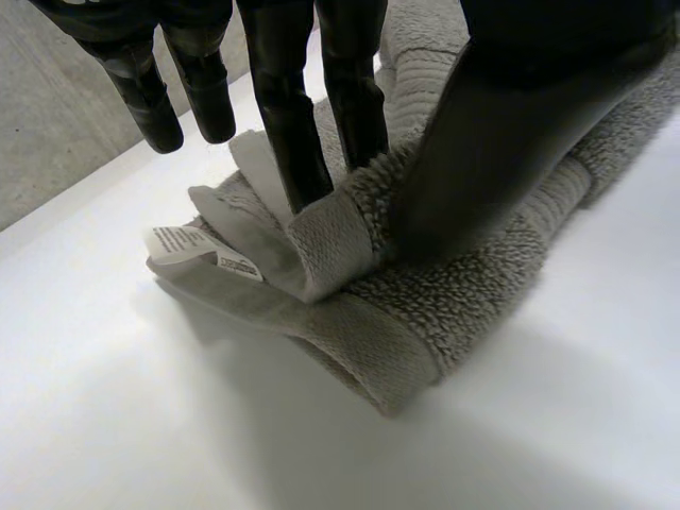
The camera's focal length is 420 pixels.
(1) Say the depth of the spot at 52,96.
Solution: Approx. 0.538 meters
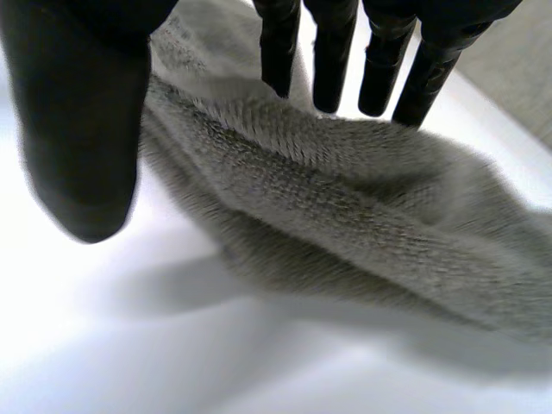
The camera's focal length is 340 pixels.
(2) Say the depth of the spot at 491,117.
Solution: Approx. 0.576 meters
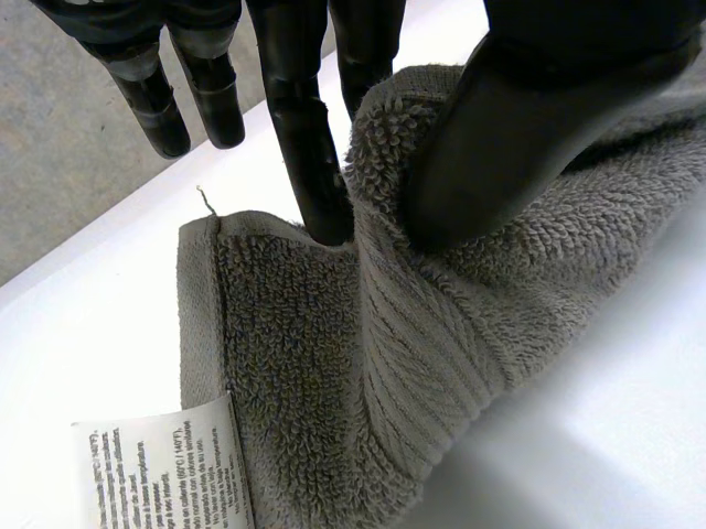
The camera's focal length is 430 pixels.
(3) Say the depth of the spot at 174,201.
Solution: Approx. 0.568 meters
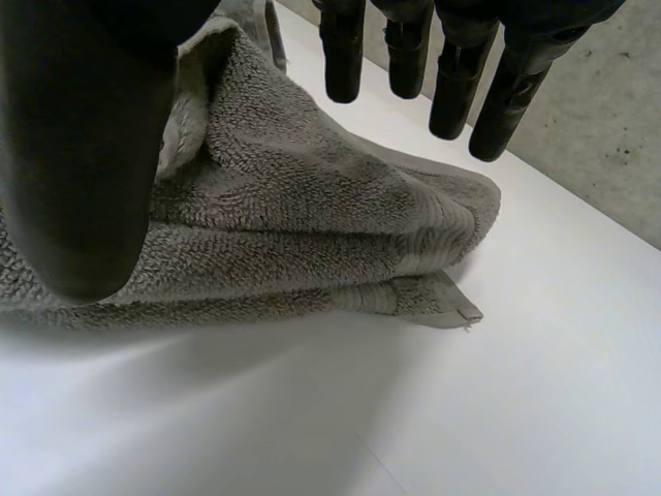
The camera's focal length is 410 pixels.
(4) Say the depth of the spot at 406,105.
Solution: Approx. 0.581 meters
